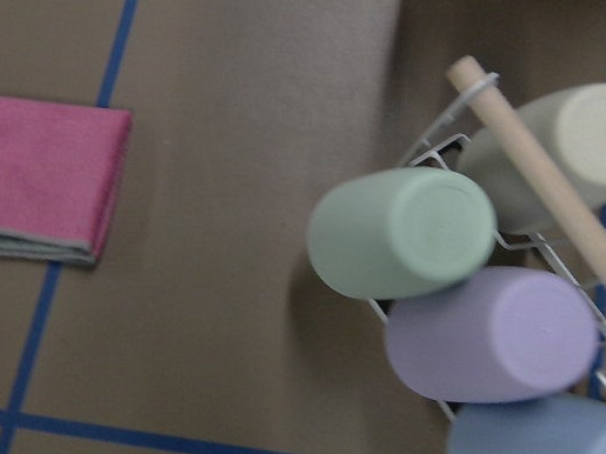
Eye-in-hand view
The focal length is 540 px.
Q1. Is the camera more than 0.3 m away from the spot at pixel (517, 13)?
A1. Yes

Q2. Work out whether the spot at pixel (467, 364) or the spot at pixel (365, 380) is the more distant one.
A2. The spot at pixel (365, 380)

Q3. Could you estimate how far the spot at pixel (240, 445) is from the camera?
A3. 0.376 m

Q4. Distance from the spot at pixel (467, 364) to the spot at pixel (195, 159)?
A4. 0.248 m

Q5. Camera distance of the spot at pixel (35, 89)?
A5. 0.413 m

